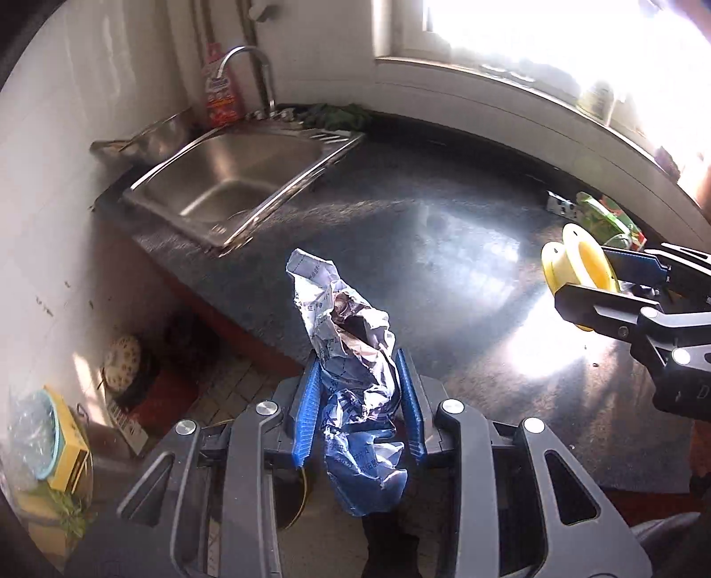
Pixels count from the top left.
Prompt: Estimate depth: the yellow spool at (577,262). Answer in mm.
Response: approx. 97 millimetres

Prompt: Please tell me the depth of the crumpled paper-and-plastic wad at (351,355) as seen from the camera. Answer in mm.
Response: approx. 103 millimetres

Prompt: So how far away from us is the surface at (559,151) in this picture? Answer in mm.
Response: approx. 378 millimetres

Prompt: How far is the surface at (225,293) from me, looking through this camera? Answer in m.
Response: approx. 0.293 metres

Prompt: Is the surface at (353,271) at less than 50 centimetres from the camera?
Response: yes

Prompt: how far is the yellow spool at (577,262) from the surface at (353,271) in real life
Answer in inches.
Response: approx. 9.2 inches

